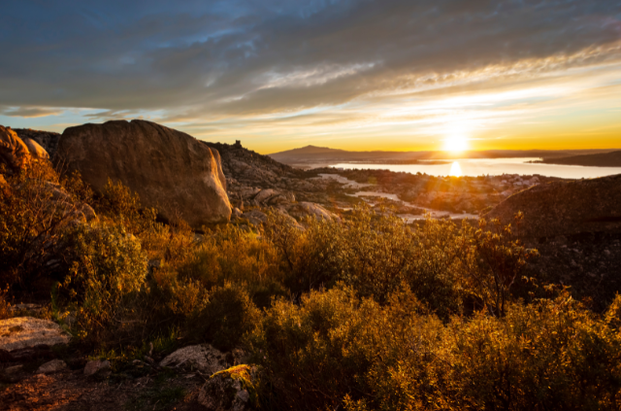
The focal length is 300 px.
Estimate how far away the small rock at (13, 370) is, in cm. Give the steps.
Edge pixels: (4, 371), (22, 367)
Real span ~ 23.8 cm
Apparent span = sqrt((22 - 4)**2 + (371 - 367)**2) = 18 px
Depth = focal length * real span / apparent span = 300 * 23.8 / 18 = 396.7 cm
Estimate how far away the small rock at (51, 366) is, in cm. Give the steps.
Edge pixels: (36, 372), (65, 363)
Real span ~ 40.9 cm
Apparent span = sqrt((65 - 36)**2 + (372 - 363)**2) = 30 px
Depth = focal length * real span / apparent span = 300 * 40.9 / 30 = 409.0 cm
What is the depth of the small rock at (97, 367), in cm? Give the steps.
Edge pixels: (83, 371), (109, 362)
Real span ~ 37.2 cm
Apparent span = sqrt((109 - 83)**2 + (371 - 362)**2) = 28 px
Depth = focal length * real span / apparent span = 300 * 37.2 / 28 = 398.6 cm
